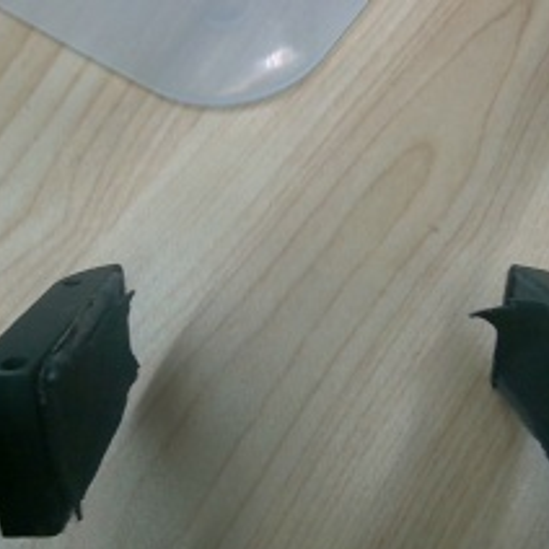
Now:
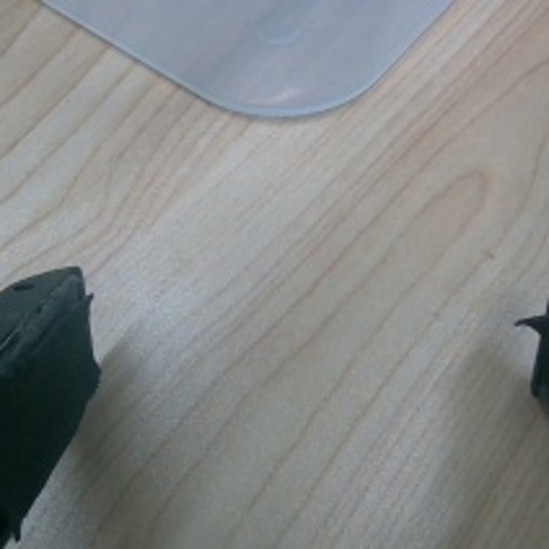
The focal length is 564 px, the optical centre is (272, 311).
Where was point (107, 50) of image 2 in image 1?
[61, 50]
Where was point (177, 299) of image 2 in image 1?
[140, 295]
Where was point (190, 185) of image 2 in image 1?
[147, 182]
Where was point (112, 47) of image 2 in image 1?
[65, 47]
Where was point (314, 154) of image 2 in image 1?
[264, 140]
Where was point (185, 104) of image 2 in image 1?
[138, 100]
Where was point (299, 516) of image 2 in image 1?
[257, 487]
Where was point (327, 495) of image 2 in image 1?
[282, 467]
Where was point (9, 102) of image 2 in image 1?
out of view
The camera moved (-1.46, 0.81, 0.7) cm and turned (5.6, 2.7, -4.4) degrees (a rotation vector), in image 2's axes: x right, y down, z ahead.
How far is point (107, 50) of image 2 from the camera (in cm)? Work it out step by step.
Same point in image 1: (61, 50)
Lens distortion: small
Without the rotation = (61, 50) rotated by (-5.6, -2.7, 4.4) degrees = (58, 94)
Parallax in x = 58 - 107 = -49 px
Pixels from centre = 58 - 272 = -214 px
Depth = (focal length × move right - pixels from centre × move ahead) / parallax = (564 × (-1.46) - (-214) × 0.7) / (-49) = (-823.44 - (-149.8)) / (-49) = -673.64 / (-49) = 13.7 cm
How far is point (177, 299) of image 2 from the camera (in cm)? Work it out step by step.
Same point in image 1: (140, 295)
Lens distortion: small
Without the rotation = (140, 295) rotated by (-5.6, -2.7, 4.4) degrees = (111, 339)
Parallax in x = 111 - 177 = -66 px
Pixels from centre = 111 - 272 = -161 px
Depth = (focal length × move right - pixels from centre × move ahead) / parallax = (564 × (-1.46) - (-161) × 0.7) / (-66) = (-823.44 - (-112.7)) / (-66) = -710.74 / (-66) = 10.8 cm
